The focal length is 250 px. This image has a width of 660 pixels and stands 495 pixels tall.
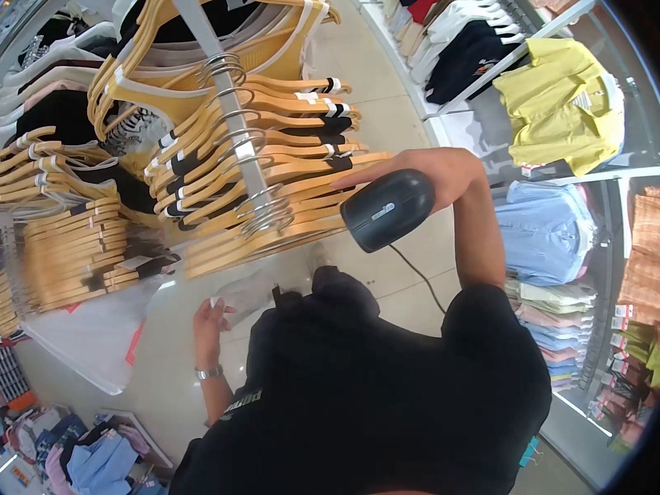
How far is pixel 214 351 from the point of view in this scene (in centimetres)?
42.7

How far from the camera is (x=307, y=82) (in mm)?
343

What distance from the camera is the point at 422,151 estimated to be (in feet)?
0.848

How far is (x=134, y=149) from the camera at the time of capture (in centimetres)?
47.8

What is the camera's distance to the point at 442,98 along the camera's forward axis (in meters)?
1.102

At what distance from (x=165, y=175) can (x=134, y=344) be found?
0.467 meters

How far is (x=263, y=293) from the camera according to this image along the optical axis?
72.8 centimetres

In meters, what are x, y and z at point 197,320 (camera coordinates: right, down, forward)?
(-0.266, 0.150, 0.447)

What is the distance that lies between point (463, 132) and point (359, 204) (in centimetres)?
136.2

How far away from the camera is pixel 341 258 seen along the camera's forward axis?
136.3 centimetres

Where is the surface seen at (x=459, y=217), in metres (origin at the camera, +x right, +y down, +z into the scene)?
(0.193, -0.043, 0.338)

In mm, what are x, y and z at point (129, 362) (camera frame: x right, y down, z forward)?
(-510, 307, 453)

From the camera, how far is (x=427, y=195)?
0.253 meters

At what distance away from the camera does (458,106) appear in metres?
1.153
